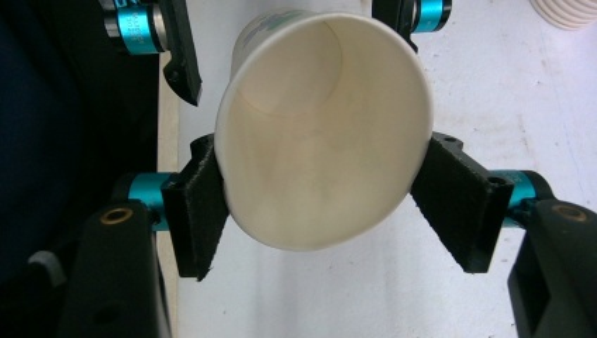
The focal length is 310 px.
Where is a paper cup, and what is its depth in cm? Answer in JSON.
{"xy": [324, 123], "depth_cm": 13.5}
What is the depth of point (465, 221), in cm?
7.8
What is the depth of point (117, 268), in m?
0.054
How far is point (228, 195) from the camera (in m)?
0.086
